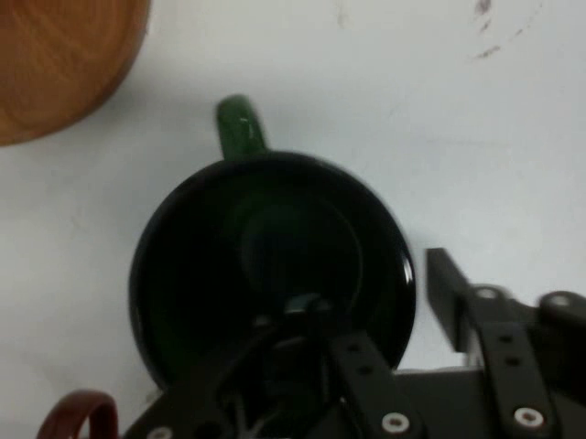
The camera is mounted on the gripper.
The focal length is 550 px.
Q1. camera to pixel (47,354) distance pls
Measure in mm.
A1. 254

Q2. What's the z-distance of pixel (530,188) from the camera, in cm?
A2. 24.3

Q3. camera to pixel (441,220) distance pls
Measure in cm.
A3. 24.5

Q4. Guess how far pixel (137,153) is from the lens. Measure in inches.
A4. 9.7

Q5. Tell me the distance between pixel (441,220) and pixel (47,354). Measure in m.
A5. 0.188

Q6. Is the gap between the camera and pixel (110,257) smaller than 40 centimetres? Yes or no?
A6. yes

